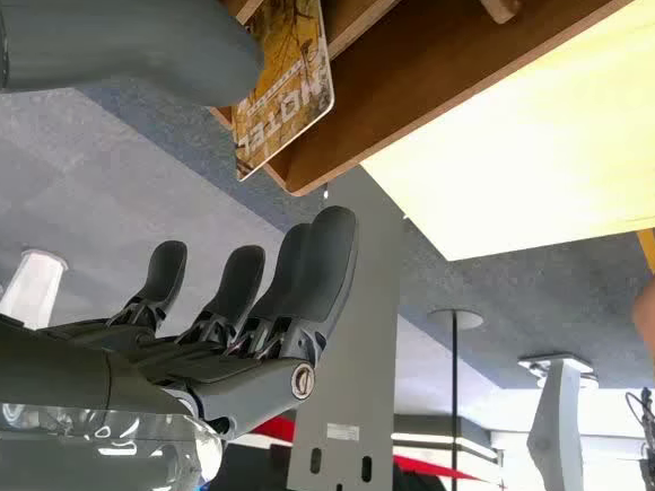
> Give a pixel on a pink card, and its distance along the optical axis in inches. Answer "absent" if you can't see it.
absent
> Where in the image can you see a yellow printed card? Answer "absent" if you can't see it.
(285, 81)
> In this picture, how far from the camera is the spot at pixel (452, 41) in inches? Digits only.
5.6
